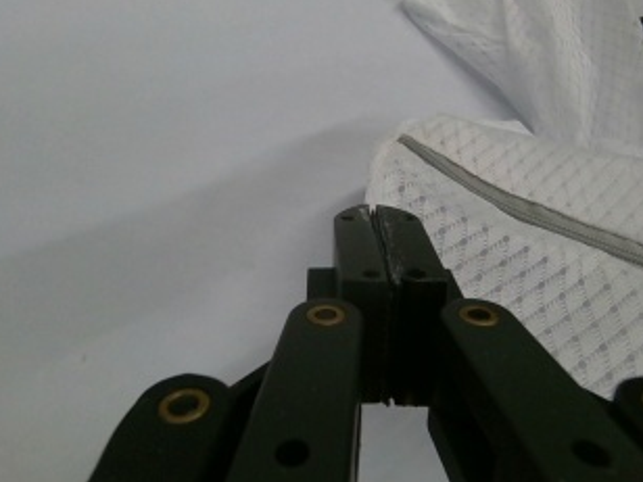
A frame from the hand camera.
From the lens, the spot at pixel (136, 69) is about 6.7 inches away.
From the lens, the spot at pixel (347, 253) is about 3.7 inches away.
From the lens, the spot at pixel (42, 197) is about 5.5 inches away.
